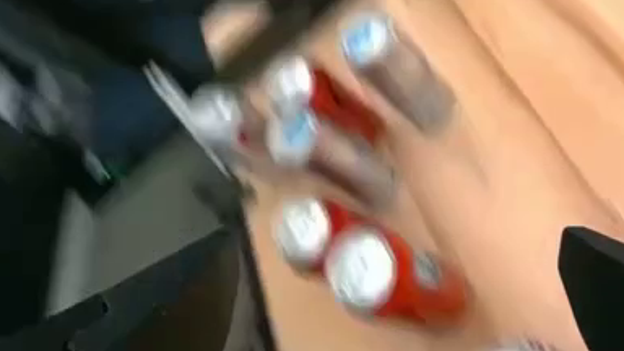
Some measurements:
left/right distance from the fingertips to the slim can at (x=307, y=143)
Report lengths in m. Left by 0.050 m
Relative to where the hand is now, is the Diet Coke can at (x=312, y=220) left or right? Left
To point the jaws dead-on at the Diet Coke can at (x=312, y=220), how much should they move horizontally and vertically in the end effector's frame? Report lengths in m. Left by 0.045 m, then down by 0.133 m
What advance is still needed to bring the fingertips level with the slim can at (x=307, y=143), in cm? 30.8 cm
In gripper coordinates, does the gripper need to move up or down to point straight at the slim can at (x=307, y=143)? Down
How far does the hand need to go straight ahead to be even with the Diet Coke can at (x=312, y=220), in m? 0.267 m
